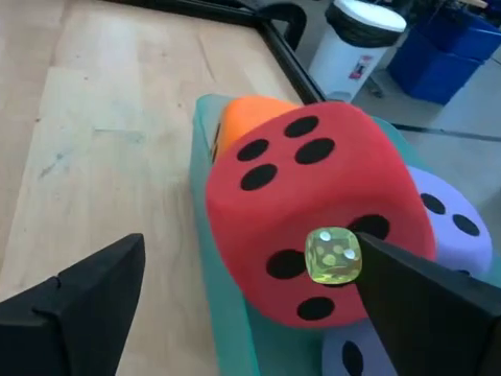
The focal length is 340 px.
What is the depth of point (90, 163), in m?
0.273
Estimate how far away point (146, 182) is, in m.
0.275
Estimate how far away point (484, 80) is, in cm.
350.0
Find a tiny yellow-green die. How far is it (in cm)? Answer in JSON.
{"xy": [334, 256], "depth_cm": 10.0}
